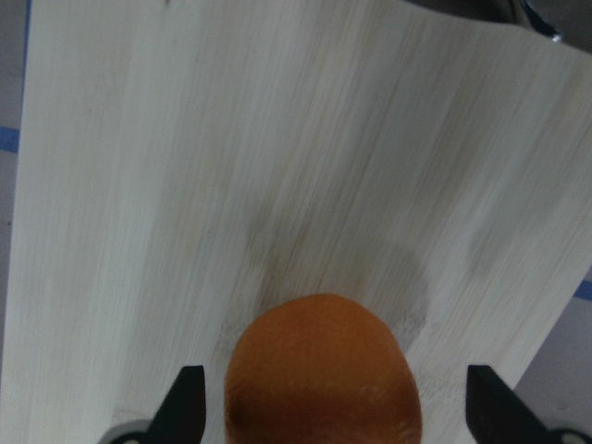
Operator: How far does the camera sit from the spot at pixel 65,314, in cm?
Robot: Maybe 18.6 cm.
Operator: How far back from the lens is the spot at pixel 181,163, in cm?
Robot: Maybe 16.4 cm.
Operator: Order the spot at pixel 288,18 and the spot at pixel 36,241 by distance to the camera: which is closest?
Robot: The spot at pixel 288,18 is the nearer one.
Operator: the depth at the spot at pixel 301,246, in cm?
Robot: 17.9 cm or so.
